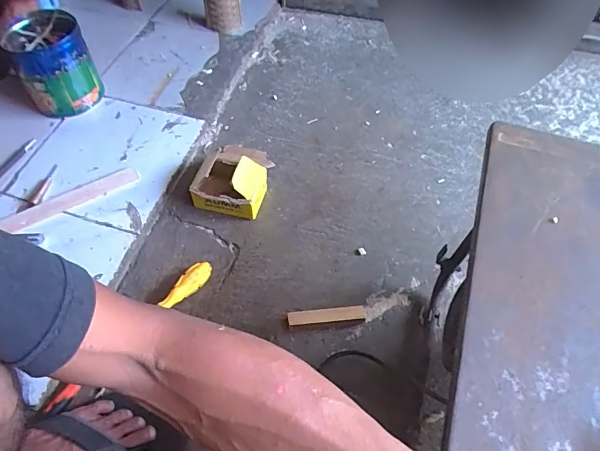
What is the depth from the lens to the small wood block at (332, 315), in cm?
63.5
